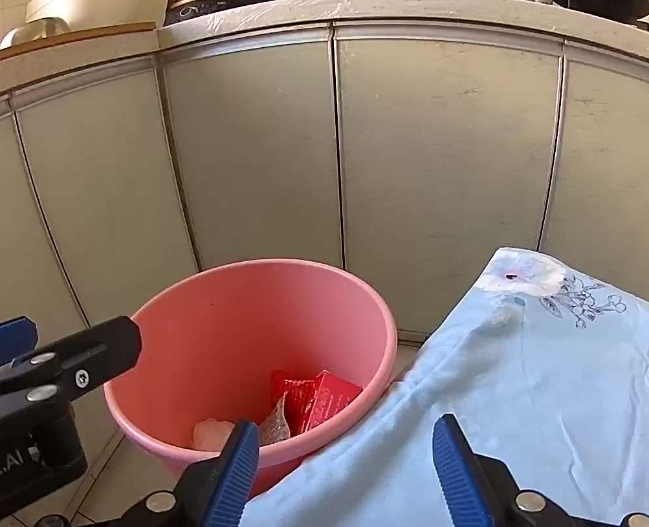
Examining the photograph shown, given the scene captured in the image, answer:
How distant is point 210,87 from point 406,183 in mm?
436

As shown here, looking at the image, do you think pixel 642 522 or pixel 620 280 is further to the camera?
pixel 620 280

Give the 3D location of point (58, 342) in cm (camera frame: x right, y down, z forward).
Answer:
(-7.9, 2.0, 9.7)

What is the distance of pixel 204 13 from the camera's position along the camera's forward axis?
760 mm

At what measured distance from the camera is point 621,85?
0.493 metres

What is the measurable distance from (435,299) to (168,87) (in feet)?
2.427

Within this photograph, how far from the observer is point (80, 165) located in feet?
1.926

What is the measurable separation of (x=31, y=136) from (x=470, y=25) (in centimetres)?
71.0

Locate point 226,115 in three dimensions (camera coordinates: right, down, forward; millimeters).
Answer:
(-199, -305, 757)

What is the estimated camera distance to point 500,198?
26.76 inches

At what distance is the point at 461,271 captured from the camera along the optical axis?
0.780 meters

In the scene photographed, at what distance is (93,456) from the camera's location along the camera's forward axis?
62.9 cm

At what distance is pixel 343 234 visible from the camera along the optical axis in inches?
32.31

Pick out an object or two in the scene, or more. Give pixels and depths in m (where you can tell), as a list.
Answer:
- red box [330,401]
- light blue floral cloth [569,412]: 0.210 m
- pink bin [240,317]: 0.391 m

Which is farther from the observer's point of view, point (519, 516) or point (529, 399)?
point (529, 399)

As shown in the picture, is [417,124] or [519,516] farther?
[417,124]

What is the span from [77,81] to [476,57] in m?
0.666

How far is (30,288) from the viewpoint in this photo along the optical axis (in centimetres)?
50.4
